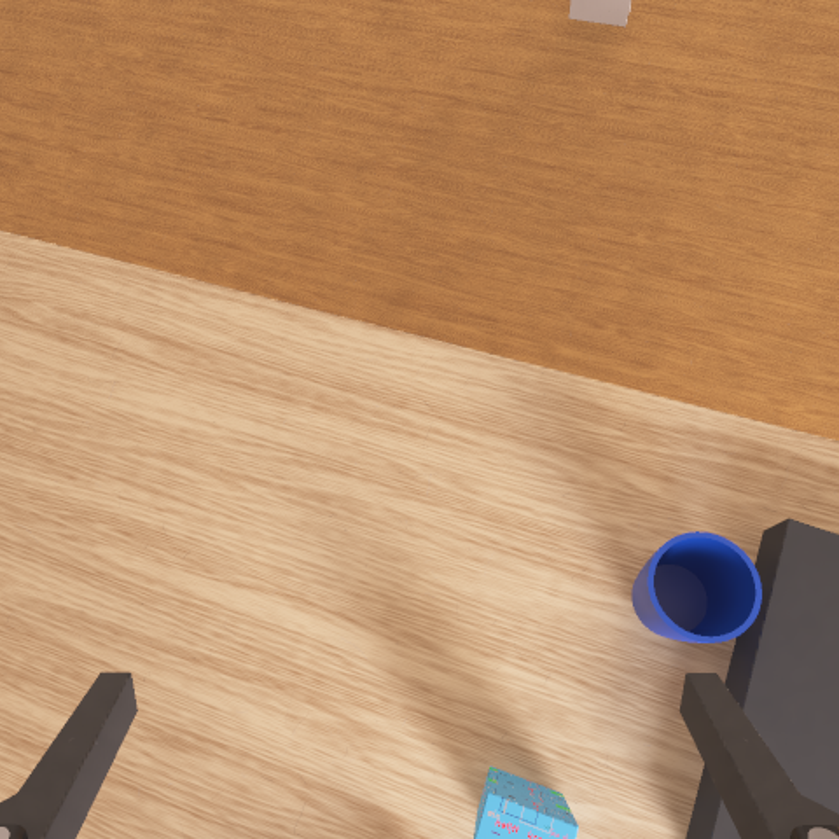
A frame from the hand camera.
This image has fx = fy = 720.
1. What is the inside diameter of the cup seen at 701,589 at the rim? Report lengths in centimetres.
6.1 centimeters
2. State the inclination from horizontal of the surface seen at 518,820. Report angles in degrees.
0 degrees
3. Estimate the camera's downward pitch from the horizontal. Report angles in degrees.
70 degrees
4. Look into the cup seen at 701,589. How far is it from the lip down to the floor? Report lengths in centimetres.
8.8 centimeters
